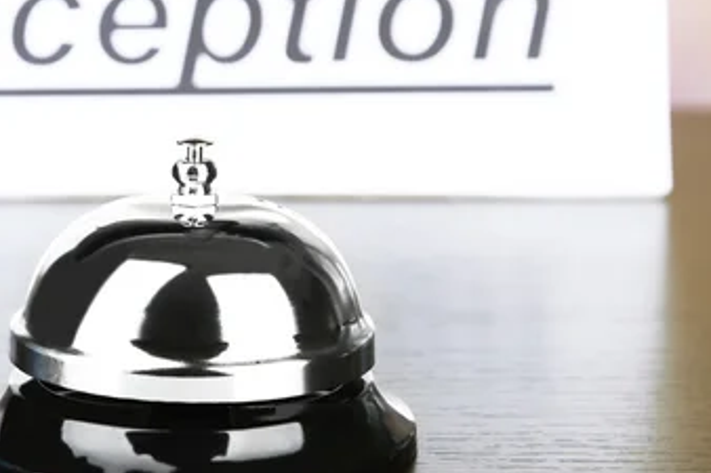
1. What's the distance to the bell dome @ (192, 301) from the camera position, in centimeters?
52.6 cm from the camera.
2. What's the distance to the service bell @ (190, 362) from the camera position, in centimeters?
52.3 cm from the camera.
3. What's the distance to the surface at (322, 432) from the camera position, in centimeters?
53.3 cm from the camera.
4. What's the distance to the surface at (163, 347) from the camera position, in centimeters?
52.4 cm from the camera.
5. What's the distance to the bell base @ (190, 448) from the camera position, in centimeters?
52.1 cm from the camera.
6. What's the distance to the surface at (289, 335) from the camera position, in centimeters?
53.0 cm from the camera.
